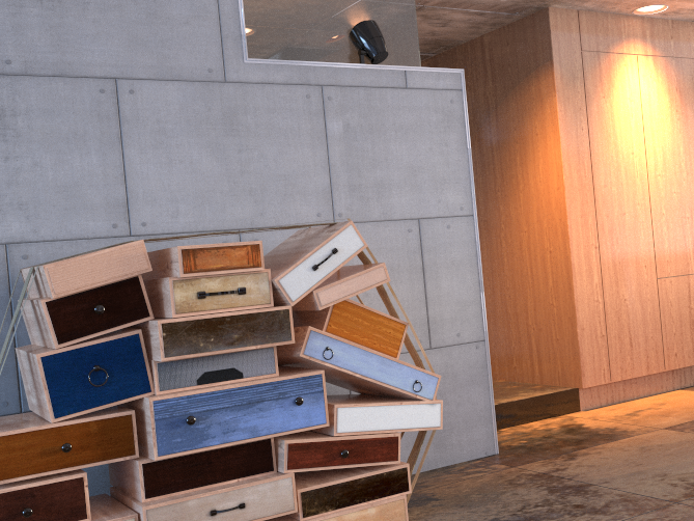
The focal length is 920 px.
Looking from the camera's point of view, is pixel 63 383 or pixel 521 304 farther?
pixel 521 304

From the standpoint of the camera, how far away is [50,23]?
160 inches

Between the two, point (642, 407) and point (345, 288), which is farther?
point (642, 407)

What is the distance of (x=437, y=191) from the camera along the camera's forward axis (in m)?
4.94

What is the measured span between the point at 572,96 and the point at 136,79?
3.06 m

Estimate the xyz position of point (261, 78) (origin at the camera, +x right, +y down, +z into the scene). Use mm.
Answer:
(-405, -876, 4507)

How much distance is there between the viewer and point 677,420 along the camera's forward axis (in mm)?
5364

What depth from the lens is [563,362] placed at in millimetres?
6139

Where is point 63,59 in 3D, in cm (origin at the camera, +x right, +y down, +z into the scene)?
(-120, -86, 409)

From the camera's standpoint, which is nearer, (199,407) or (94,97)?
(199,407)

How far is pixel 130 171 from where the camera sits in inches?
165

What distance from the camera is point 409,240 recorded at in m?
4.85

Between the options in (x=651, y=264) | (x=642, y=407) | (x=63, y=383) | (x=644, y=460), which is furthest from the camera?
(x=651, y=264)

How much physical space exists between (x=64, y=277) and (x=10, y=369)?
80cm

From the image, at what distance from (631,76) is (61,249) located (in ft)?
13.6

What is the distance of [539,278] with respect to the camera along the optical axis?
6.30 metres

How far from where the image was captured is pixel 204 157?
4.36m

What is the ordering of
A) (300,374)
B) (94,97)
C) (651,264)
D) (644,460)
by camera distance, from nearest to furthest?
1. (300,374)
2. (94,97)
3. (644,460)
4. (651,264)

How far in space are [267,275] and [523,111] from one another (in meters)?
3.27

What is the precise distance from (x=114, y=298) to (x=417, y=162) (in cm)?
200

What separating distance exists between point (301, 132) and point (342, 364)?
1.34 meters

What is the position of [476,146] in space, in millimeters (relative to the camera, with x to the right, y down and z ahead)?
(971, -853, 6836)

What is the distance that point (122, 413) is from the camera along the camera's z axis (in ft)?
11.3
